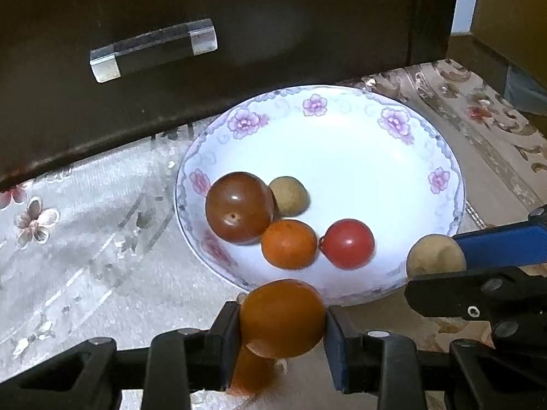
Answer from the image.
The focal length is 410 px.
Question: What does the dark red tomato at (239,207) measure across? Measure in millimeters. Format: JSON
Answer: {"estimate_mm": 41}

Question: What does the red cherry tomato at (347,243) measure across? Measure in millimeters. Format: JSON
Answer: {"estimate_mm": 29}

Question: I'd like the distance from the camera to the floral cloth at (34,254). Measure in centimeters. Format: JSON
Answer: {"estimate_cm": 26}

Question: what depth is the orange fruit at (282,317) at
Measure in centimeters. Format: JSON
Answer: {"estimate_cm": 14}

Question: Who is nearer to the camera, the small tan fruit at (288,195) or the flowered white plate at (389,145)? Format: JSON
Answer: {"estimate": "small tan fruit"}

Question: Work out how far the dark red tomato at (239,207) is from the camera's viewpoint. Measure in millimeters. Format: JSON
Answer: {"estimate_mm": 227}

